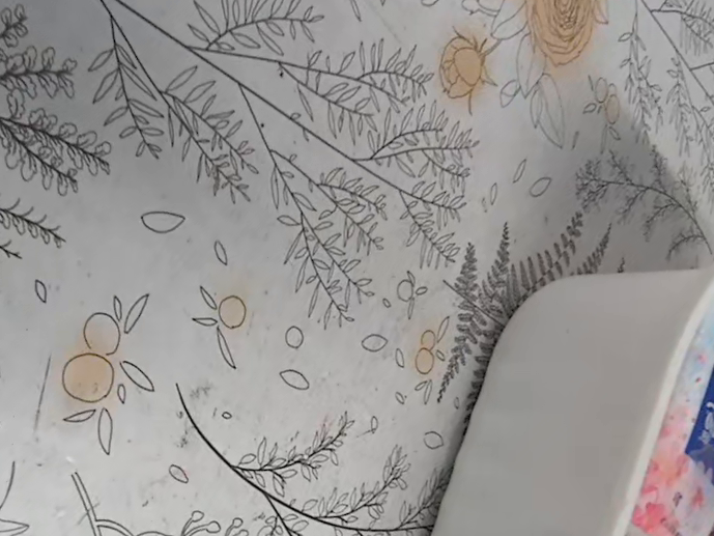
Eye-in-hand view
Please tell me the depth of the spot at pixel (194, 403) as seen from the camera. No need to be exact.
Answer: 17 centimeters.
I need the depth offset of the spot at pixel (582, 141) relative to the spot at pixel (450, 456), please. No need to be exact.
Answer: 4 centimeters.
Estimate the distance that separates the spot at pixel (221, 469) and the spot at pixel (468, 122). No need to be exact.
Answer: 13 centimeters.
